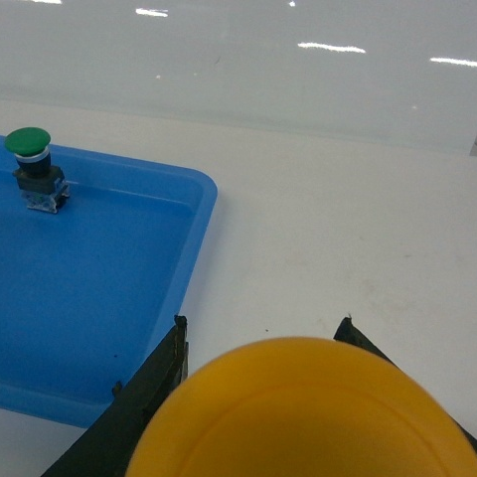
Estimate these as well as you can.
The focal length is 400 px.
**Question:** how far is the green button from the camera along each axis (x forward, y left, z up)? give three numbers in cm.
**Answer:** (34.0, 17.2, 9.2)

